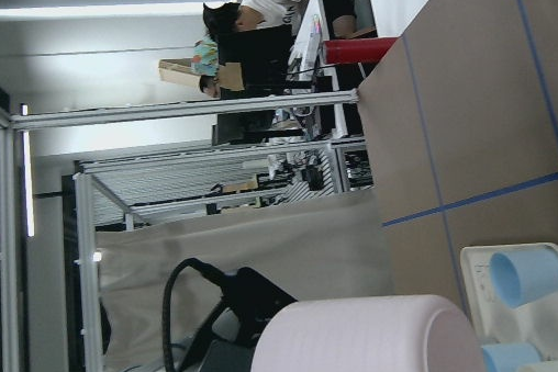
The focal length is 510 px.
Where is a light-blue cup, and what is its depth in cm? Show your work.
Location: (529, 273)
Opposite edges: (519, 250), (537, 299)
Span in pixels = √((537 - 519)² + (299 - 250)²) = 52 px
Real span ≈ 6.7 cm
Distance = focal length · real span / span in pixels = 510 · 6.7 / 52 = 65.7 cm
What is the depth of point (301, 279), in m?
1.887
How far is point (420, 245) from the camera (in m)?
1.175
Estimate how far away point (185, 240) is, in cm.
182.7
